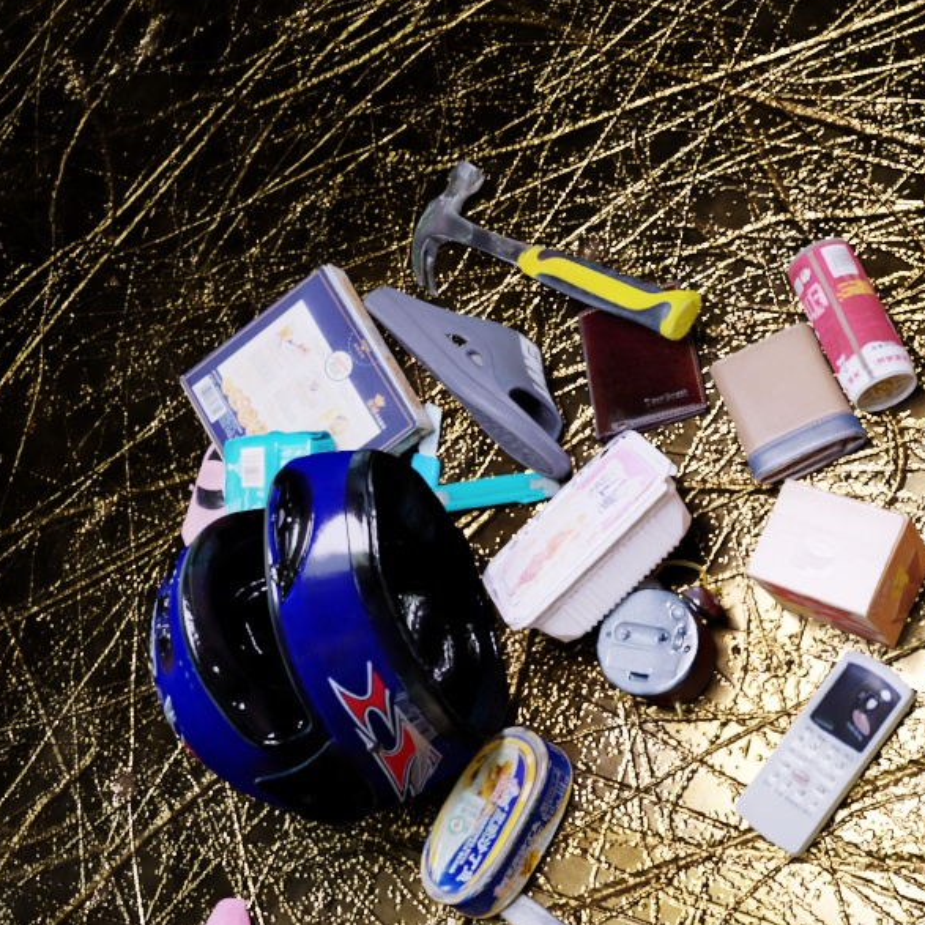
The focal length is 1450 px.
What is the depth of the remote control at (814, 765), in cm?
103.3
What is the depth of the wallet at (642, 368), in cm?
121.5
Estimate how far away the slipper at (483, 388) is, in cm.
124.0
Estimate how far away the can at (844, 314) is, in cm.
111.6
